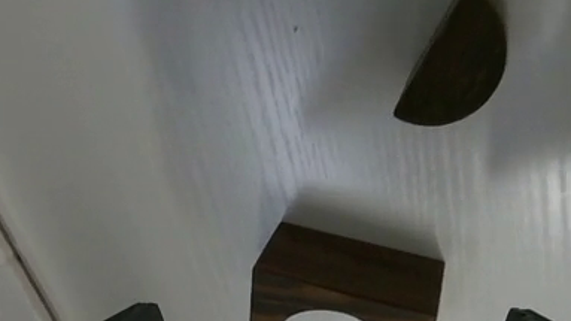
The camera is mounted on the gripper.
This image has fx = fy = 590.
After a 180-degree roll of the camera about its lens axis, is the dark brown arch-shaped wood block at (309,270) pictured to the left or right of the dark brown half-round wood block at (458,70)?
Right.
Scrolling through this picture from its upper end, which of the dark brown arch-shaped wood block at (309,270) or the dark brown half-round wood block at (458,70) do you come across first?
The dark brown half-round wood block.
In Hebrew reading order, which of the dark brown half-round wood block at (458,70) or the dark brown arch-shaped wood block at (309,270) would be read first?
The dark brown half-round wood block.
